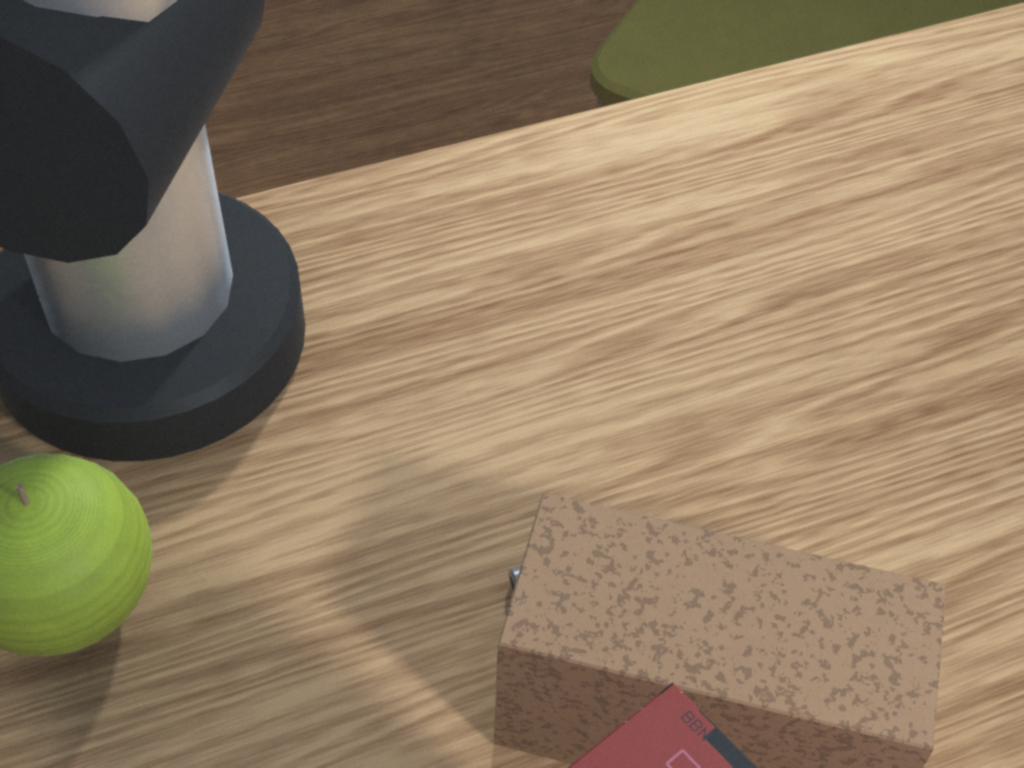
**Could you estimate how far the box at (720, 637) is from the camera? Answer in a sentence.**
Along the camera's viewing axis, the box at (720, 637) is 47.4 centimetres out.

**In the actual world, the spot at (466, 621) is how far from the box at (720, 637)? Answer in a sentence.**
The box at (720, 637) lies at a distance from the spot at (466, 621) of about 12.5 centimetres.

**Tell me the distance between the camera and the spot at (616, 703). Answer in a sentence.**
From the viewpoint of this photo, the spot at (616, 703) is 48.2 centimetres away.

**Work out how far the spot at (260, 115) is from the spot at (237, 182). Answer in a sentence.**
The straight-line distance between the spot at (260, 115) and the spot at (237, 182) is 13.2 centimetres.

**The spot at (594, 660) — depth? Answer in a sentence.**
The camera sees the spot at (594, 660) at a depth of 46.8 centimetres.

**Let me know the depth of the spot at (260, 115). Answer in a sentence.**
The distance between the lens and the spot at (260, 115) is 197.2 centimetres.

**Tell me if the spot at (466, 621) is farther away than the spot at (237, 182).**
No.

**What is the distance between the spot at (616, 703) and the spot at (99, 552), measured point to point? Answer in a sentence.**
In the real scene, the spot at (616, 703) and the spot at (99, 552) are separated by 18.9 centimetres, point to point.

